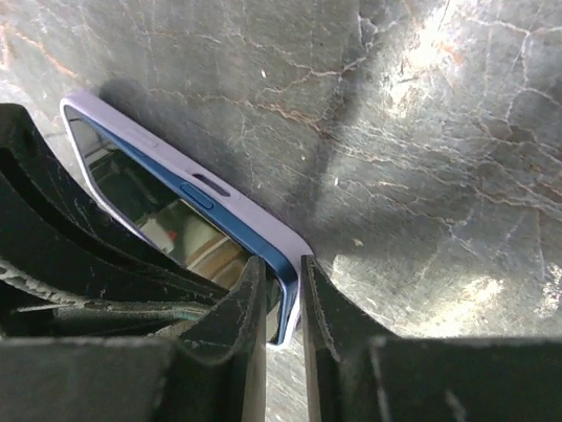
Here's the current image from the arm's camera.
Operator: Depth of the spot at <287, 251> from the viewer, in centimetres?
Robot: 15 centimetres.
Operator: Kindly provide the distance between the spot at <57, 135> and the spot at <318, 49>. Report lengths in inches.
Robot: 9 inches.
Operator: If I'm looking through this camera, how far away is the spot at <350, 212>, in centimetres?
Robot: 13 centimetres.
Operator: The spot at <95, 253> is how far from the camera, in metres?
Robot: 0.13 metres.
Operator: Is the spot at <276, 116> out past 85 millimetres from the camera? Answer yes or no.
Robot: Yes.
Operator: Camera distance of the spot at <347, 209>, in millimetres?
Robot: 133 millimetres.
